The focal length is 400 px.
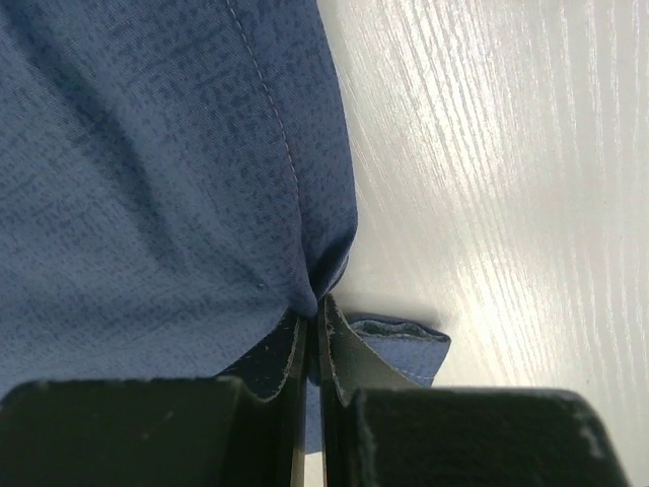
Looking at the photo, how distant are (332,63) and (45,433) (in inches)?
3.86

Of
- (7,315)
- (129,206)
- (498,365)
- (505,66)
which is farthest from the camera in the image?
(498,365)

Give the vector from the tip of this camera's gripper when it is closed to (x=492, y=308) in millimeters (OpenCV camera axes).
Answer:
(67, 3, 1)

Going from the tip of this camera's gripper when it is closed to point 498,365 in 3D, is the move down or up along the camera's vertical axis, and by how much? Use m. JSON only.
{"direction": "down", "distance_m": 0.030}

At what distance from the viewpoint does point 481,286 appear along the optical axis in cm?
14.4

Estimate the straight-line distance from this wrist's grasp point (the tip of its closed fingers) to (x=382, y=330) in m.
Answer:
0.028

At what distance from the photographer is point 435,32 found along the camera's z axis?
9.9 cm

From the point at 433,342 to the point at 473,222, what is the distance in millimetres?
49

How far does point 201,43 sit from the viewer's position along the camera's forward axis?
0.334 ft

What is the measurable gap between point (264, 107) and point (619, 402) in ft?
0.665

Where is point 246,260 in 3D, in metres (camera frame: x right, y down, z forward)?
(-0.025, 0.004, 0.131)

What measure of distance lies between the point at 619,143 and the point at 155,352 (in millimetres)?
175

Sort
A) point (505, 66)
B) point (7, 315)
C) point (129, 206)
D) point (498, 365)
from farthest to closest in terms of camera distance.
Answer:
point (498, 365) → point (7, 315) → point (129, 206) → point (505, 66)

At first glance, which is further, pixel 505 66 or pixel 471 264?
pixel 471 264

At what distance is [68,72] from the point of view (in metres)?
0.107

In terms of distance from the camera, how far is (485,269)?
5.51 inches

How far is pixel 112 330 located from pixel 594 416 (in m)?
0.157

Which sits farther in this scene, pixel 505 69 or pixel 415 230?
pixel 415 230

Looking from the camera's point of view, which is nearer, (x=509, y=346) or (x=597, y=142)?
(x=597, y=142)

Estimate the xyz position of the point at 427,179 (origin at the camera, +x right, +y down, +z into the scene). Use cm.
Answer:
(3.1, -2.1, 12.1)

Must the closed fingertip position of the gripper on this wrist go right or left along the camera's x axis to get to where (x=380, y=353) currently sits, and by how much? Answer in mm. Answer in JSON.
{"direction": "right", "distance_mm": 25}

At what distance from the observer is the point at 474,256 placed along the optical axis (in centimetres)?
13.7

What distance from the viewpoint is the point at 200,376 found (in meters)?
0.164

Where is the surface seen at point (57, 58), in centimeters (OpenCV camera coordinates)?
(-7.1, -5.0, 10.5)

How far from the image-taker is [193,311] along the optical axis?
145 millimetres

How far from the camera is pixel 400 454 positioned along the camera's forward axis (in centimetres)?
3.0
